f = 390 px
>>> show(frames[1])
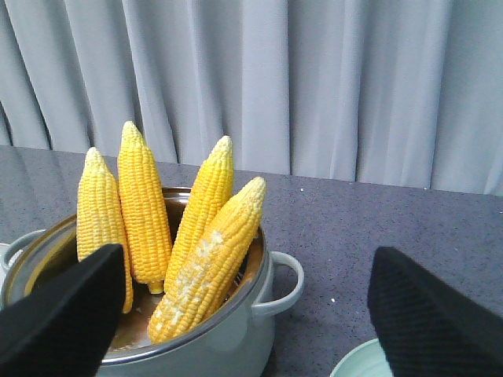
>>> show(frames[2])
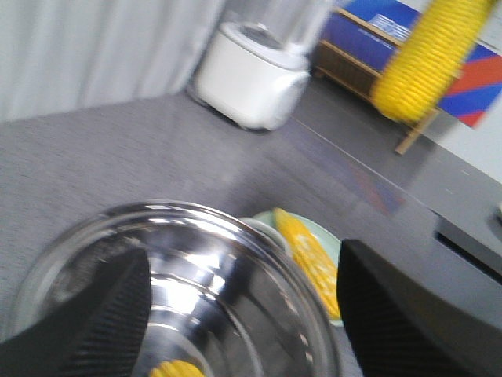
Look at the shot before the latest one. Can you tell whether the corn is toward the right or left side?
left
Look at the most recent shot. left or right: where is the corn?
right
